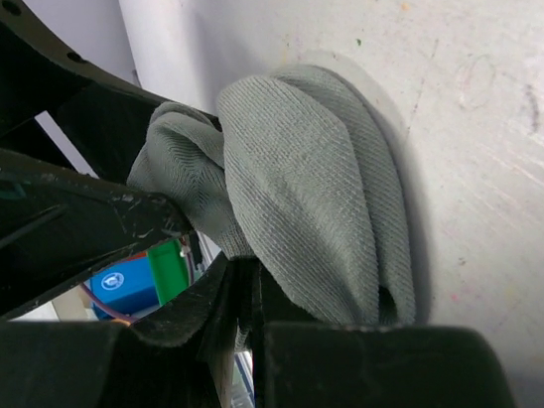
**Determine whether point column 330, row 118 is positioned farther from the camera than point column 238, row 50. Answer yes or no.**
No

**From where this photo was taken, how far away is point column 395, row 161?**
It's about 2.7 in away.

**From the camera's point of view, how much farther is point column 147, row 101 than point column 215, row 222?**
About 1.5 in further away.

